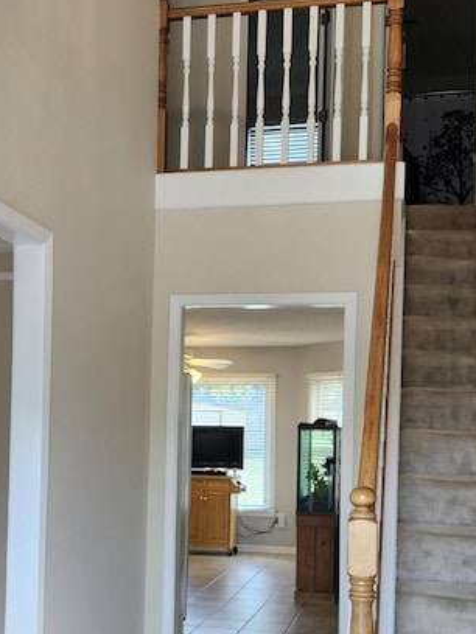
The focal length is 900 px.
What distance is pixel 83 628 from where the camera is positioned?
3.81 meters

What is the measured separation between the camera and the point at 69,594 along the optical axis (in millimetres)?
3648

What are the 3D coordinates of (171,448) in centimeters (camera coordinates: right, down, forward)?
(-36, 73, 490)

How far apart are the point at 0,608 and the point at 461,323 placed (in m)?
2.98

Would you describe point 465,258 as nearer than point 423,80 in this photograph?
Yes

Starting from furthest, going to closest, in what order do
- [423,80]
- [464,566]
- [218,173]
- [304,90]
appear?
[423,80] > [304,90] > [218,173] > [464,566]

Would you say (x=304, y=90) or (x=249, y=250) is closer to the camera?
(x=249, y=250)

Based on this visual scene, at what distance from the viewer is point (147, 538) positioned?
4853 mm

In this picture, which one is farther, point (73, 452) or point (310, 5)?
point (310, 5)

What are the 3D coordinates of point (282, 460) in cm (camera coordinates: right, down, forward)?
(53, 174, 1074)

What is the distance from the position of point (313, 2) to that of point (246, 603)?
4.33 meters

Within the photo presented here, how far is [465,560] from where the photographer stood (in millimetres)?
3383

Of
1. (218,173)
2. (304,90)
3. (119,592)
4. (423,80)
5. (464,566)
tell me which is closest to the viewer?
(464,566)

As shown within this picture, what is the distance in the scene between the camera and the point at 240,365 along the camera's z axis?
10.9 meters

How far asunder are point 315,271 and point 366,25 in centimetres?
133

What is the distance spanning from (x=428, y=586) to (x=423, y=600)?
4.4 inches

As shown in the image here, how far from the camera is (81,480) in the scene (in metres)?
3.84

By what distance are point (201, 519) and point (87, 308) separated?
658 cm

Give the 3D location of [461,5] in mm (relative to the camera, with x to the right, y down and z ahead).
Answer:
(1815, -2517, 7888)

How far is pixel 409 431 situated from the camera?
400 cm

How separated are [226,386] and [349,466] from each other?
630 centimetres

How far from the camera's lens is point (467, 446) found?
12.7ft

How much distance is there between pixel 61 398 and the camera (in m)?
3.63
